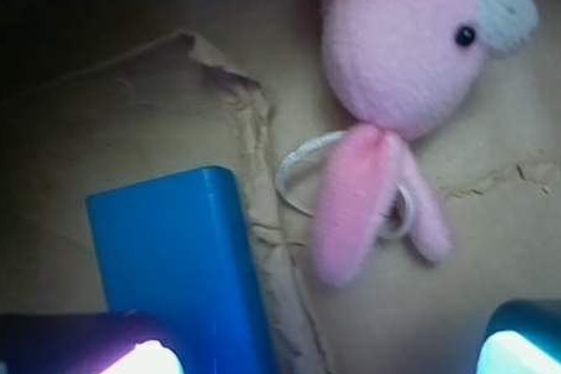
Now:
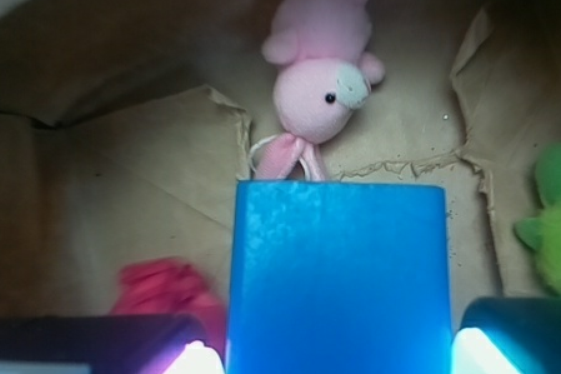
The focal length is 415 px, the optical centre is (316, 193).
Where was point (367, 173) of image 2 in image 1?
[491, 187]
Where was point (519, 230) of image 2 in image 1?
out of view
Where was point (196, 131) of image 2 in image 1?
[159, 135]
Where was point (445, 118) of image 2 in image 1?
out of view
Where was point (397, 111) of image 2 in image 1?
[530, 71]
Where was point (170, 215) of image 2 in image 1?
hidden
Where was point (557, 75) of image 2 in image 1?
out of view
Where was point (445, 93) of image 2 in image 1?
out of view
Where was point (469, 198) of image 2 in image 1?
out of view
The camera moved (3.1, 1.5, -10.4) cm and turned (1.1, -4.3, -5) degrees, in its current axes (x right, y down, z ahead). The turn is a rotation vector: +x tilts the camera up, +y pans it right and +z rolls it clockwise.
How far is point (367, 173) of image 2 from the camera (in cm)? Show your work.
In image 1: (491, 187)
Lens distortion: small
With the camera's turn undone = (491, 187) rotated by (-1.1, 4.3, 5) degrees = (528, 212)
Parallax in x = 528 - 367 = 161 px
Pixels from centre = 528 - 316 = 212 px
Depth = (focal length · move right - pixels from centre · move ahead) / parallax = (415 · 3.1 - 212 · (-10.4)) / 161 = (1286.5 - (-2204.8)) / 161 = 3491.3 / 161 = 21.7 cm
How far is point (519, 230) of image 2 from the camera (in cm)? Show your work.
In image 1: out of view, so can't triangulate
Depth by eye ≈ 19.2 cm
